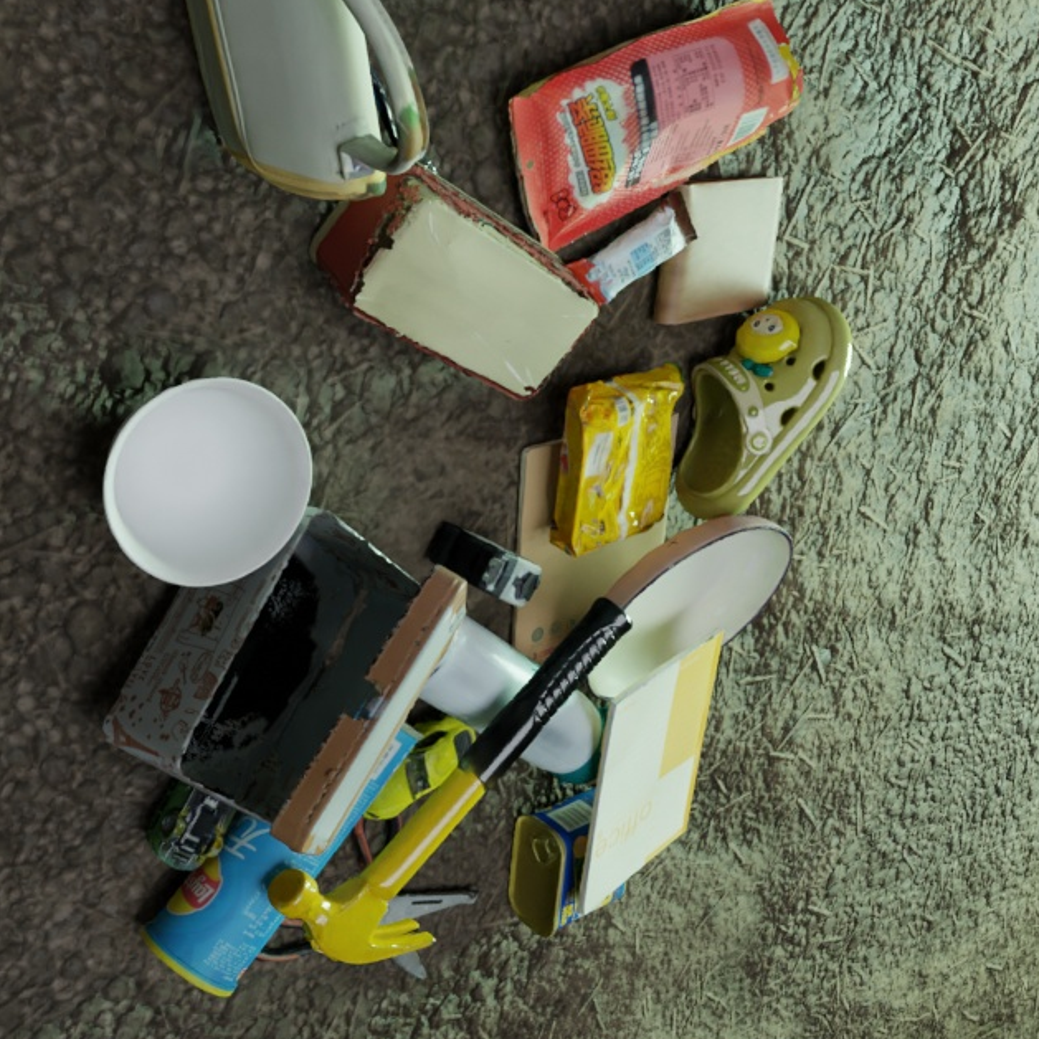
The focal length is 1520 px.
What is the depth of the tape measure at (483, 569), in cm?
103.2
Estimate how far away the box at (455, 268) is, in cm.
90.8
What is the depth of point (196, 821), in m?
0.943
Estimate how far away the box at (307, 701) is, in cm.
89.2
